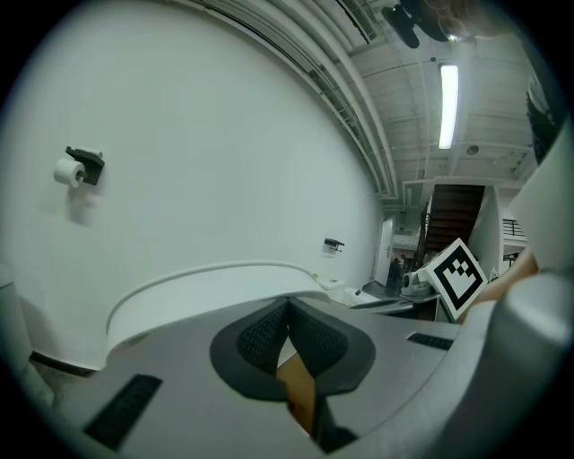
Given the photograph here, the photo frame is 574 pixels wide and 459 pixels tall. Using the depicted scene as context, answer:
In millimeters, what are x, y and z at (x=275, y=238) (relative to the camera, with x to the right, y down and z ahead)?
(-59, 47, 869)

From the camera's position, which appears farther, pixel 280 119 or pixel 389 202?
pixel 389 202

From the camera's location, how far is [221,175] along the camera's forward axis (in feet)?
1.990

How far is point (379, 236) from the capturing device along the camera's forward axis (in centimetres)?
330.3

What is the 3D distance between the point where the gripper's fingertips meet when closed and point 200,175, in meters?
0.657

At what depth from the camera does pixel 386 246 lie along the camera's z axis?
3.251 m

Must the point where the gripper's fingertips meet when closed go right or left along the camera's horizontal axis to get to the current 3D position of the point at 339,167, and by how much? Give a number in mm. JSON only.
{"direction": "right", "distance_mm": 624}

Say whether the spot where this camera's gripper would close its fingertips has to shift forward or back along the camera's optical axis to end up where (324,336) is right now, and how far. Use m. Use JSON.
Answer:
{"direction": "back", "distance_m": 0.044}

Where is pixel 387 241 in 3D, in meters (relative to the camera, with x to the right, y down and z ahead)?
(2.847, 0.304, 3.266)

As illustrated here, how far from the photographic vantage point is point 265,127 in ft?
2.442

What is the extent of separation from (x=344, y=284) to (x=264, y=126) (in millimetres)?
1385

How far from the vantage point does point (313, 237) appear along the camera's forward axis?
1152mm

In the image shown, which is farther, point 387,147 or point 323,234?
point 387,147

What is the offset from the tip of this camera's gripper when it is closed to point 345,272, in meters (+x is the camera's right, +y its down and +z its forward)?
(0.834, 0.521, 1.638)

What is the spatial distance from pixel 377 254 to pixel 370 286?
92.0 cm

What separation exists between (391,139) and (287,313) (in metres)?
2.738

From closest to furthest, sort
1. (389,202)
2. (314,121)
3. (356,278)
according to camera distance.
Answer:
(314,121) → (356,278) → (389,202)

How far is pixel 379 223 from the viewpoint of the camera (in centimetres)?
322.2

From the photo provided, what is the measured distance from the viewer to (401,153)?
1.772 meters

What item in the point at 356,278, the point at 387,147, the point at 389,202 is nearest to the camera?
the point at 387,147

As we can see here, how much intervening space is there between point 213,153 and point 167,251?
0.494 meters

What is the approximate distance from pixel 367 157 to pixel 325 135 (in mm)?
999

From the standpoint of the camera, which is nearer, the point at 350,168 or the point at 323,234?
the point at 323,234

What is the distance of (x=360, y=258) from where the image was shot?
2139 mm

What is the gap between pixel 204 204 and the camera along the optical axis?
1.856 ft

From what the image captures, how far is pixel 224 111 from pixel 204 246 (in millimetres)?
723

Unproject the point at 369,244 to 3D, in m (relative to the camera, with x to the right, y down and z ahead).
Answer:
(1.770, 0.283, 2.554)
